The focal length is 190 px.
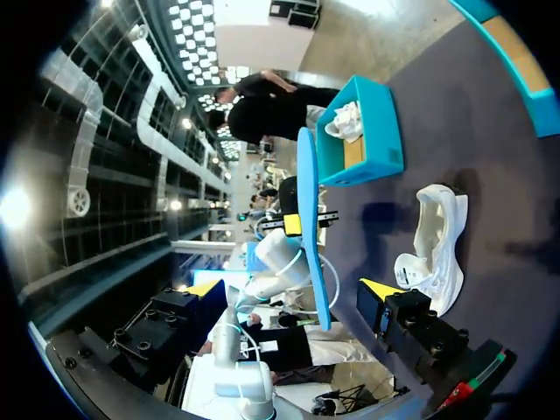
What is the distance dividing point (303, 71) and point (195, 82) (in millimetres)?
4020

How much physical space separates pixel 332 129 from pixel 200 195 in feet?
24.623

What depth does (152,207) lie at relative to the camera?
4.688 metres

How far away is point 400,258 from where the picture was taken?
28.9 centimetres

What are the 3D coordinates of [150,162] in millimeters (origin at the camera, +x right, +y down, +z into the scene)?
(-4322, -1617, 4242)

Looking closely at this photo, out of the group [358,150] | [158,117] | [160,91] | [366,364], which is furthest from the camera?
[158,117]

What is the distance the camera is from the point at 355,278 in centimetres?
69.5

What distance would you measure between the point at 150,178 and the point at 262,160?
4288 millimetres

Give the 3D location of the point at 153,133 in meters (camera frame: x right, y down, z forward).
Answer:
(-4.064, -2.395, 3.863)

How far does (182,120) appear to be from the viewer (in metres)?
5.290

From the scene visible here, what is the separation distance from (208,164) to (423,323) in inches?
321.94

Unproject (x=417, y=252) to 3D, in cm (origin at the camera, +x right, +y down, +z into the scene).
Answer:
(24.4, 7.3, 29.4)

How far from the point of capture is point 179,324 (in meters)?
0.055

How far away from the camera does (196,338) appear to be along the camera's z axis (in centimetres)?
6.5

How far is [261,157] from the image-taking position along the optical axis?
7.146m

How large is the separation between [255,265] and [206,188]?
529.4cm

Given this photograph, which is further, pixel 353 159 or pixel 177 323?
pixel 353 159

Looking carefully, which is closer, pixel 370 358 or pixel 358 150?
pixel 358 150

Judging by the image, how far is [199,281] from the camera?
68.65 inches

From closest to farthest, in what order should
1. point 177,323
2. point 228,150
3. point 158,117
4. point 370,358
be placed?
point 177,323 < point 370,358 < point 158,117 < point 228,150

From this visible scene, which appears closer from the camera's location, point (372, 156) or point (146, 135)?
point (372, 156)

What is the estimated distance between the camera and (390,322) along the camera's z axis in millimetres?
66

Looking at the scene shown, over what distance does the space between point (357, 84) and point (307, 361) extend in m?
1.543
